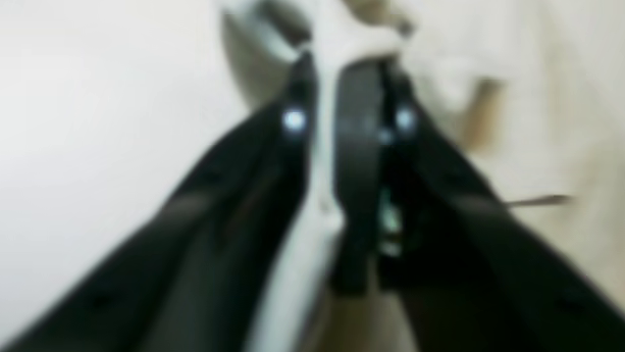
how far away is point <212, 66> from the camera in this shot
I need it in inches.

The camera is 10.0 in from point <212, 66>.

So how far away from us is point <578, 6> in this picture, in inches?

13.9 in, roughly.

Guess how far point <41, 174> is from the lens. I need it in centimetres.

Somewhere near 22.1 cm.

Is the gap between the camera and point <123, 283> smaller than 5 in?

yes

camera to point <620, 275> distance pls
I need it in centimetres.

The depth is 30.8 cm.

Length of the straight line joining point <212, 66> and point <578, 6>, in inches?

Just about 9.9 in.

